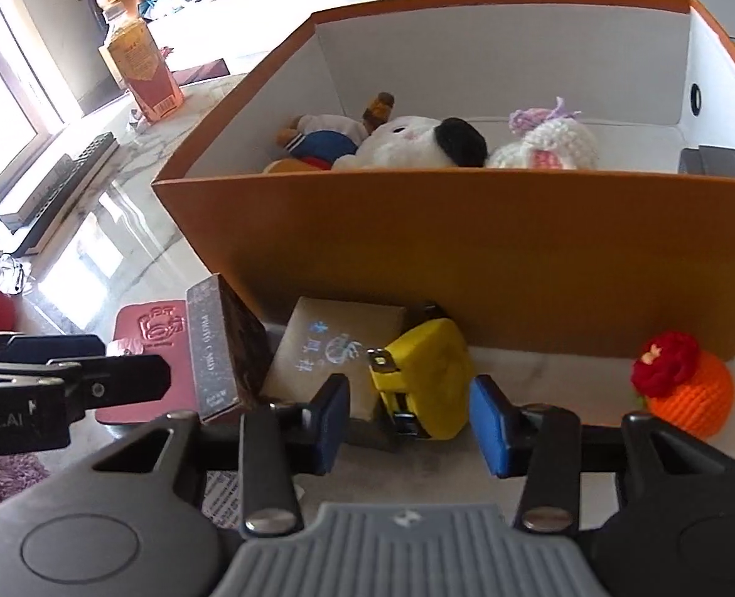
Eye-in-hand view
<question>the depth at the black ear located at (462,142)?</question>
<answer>Approx. 0.241 meters.</answer>
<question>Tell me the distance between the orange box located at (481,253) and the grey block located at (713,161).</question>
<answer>Approx. 0.130 meters.</answer>
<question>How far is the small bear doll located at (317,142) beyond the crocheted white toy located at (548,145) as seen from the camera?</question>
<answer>Approx. 0.077 meters.</answer>
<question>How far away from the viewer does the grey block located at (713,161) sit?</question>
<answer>Approx. 0.175 meters.</answer>
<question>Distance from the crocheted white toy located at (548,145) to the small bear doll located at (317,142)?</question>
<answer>Approx. 0.144 meters.</answer>
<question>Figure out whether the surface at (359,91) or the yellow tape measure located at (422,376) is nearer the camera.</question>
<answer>The yellow tape measure located at (422,376).</answer>
